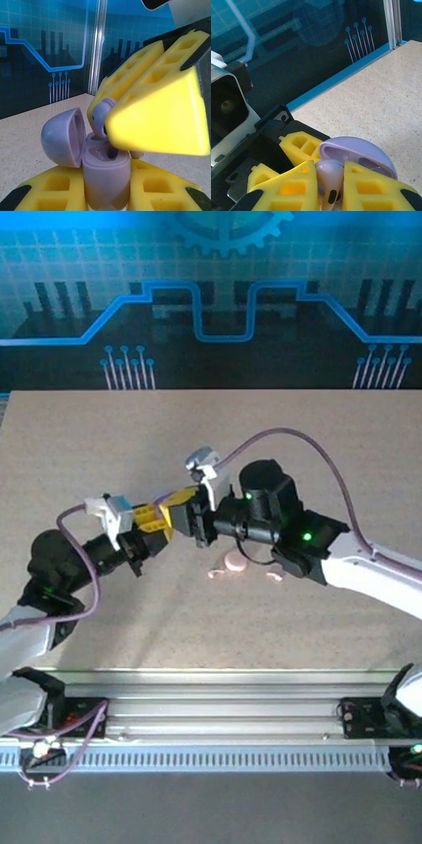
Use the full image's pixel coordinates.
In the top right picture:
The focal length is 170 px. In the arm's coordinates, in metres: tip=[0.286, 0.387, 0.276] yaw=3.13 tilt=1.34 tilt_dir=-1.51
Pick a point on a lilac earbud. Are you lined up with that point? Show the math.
Lilac earbud: pixel (328, 174)
Going straight down, the gripper lands at: (330, 171)
Offset right in the image ≈ 0.003 m
Offset up in the image ≈ -0.007 m
Image right, in the arm's axes = (cos(yaw), sin(yaw)) = (cos(3.13), sin(3.13)) = (-1.000, 0.012)
Image up, in the arm's axes = (-sin(yaw), cos(yaw)) = (-0.012, -1.000)
Move = offset right × image right + offset up × image up = 0.003 × (-1.000, 0.012) + (-0.007) × (-0.012, -1.000) = (-0.003, 0.007) m
Goal = tip + move = (0.286, 0.387) + (-0.003, 0.007) = (0.283, 0.394) m
Distance to move = √((-0.003)² + 0.007²) = 0.008 m
Lined up (within 0.02 m)? 0.008 < 0.02, so yes
